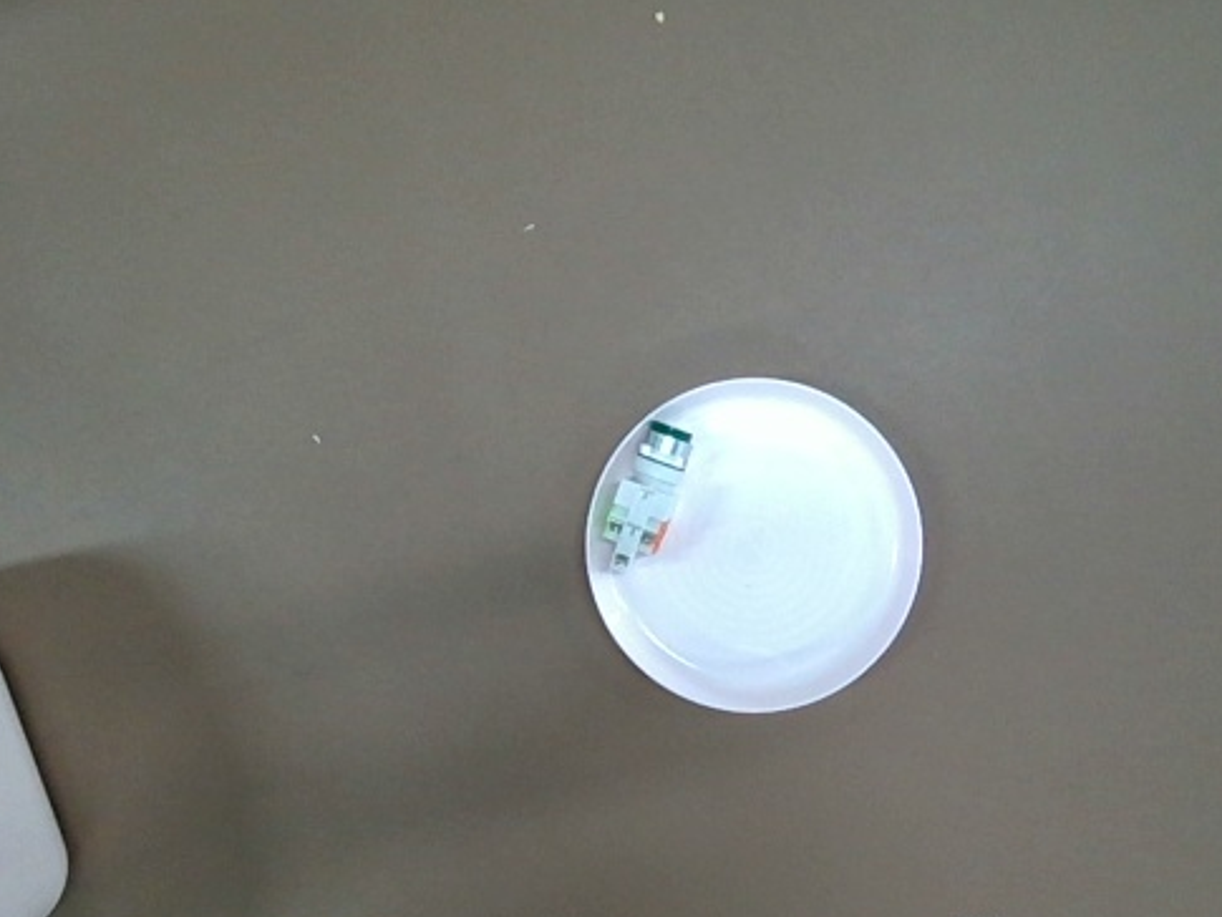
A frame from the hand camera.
| the plate breadth | 7.3 in |
| distance camera to the plate | 21.8 in |
